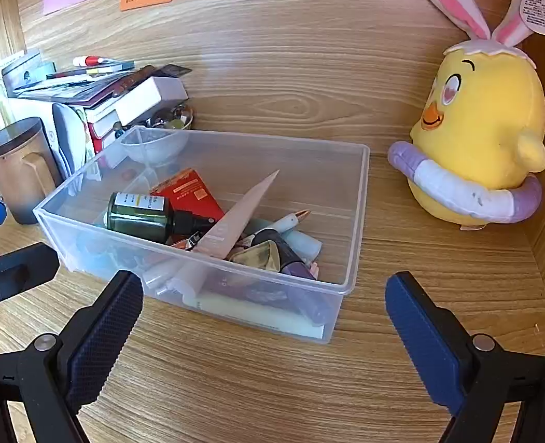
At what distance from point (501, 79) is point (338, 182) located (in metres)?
0.179

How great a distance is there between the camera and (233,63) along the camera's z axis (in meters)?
0.369

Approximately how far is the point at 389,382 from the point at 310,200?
7.61 inches

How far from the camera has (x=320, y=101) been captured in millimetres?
375

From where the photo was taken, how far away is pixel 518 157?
165 millimetres

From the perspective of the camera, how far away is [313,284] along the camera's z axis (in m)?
0.167

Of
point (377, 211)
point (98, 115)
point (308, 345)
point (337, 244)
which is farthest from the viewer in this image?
point (98, 115)

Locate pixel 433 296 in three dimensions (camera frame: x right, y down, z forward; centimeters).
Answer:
(13.0, 6.3, 23.3)

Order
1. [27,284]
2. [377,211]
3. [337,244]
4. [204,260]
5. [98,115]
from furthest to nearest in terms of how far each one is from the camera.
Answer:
[98,115] → [377,211] → [337,244] → [204,260] → [27,284]

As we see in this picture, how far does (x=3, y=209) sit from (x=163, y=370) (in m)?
0.164

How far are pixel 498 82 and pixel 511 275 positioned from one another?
0.169 m

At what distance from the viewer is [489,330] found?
19.8 centimetres

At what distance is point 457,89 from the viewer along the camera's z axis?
218 mm

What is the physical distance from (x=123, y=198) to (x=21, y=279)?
0.149 meters

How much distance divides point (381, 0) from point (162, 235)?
32.9cm

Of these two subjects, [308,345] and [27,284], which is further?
[308,345]

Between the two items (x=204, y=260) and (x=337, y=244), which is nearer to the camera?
(x=204, y=260)

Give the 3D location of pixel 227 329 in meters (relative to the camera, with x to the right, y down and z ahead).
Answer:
(-0.032, 0.081, 0.228)

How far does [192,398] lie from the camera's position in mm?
186

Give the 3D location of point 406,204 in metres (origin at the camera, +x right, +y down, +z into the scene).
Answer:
(0.144, -0.016, 0.323)

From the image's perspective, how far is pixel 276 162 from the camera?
0.307m

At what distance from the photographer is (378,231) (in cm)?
29.5
